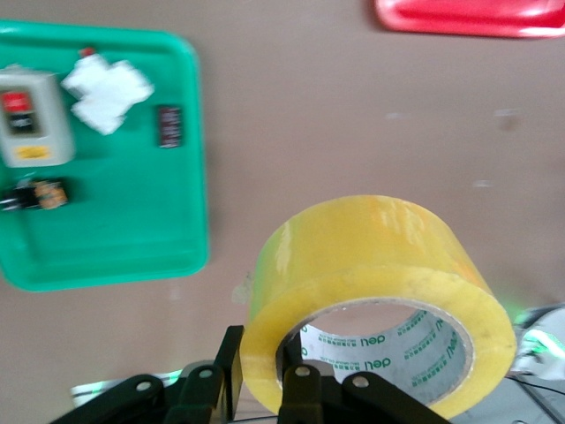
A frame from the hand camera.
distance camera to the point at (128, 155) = 0.447 metres
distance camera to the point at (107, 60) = 0.390 metres
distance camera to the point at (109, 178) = 0.455 metres
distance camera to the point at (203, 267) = 0.556 metres
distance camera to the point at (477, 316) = 0.119 metres
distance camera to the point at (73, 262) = 0.493 metres
